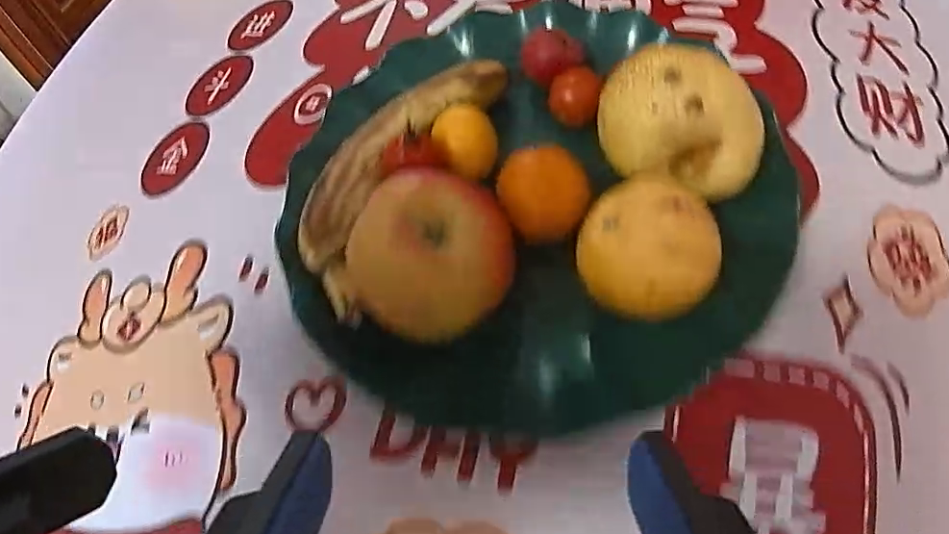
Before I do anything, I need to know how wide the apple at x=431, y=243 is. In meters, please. roughly 0.062 m
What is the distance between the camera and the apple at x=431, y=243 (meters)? 0.210 m, roughly.
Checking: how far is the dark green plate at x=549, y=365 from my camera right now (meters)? I'd say 0.231 m.
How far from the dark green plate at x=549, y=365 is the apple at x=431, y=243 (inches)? Just about 2.7 in.
